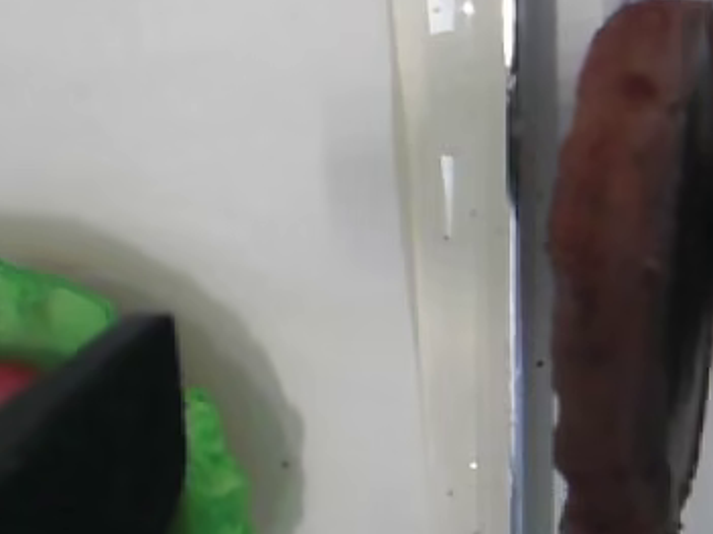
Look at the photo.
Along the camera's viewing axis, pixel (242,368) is 235 mm out.
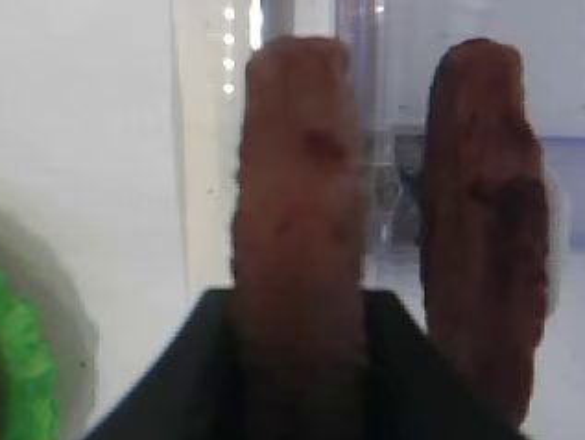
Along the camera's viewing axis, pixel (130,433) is 83 mm out.
